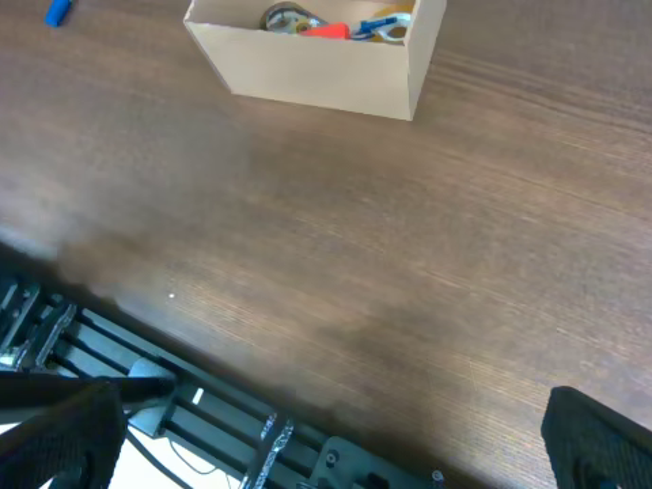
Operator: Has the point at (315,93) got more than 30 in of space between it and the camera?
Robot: No
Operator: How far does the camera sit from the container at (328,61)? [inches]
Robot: 13.7 in
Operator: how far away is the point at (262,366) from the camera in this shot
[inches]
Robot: 14.7 in
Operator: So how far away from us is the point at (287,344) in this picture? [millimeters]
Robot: 374 mm
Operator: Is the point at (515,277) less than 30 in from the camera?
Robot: Yes
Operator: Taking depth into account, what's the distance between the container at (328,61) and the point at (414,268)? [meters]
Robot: 0.181 m
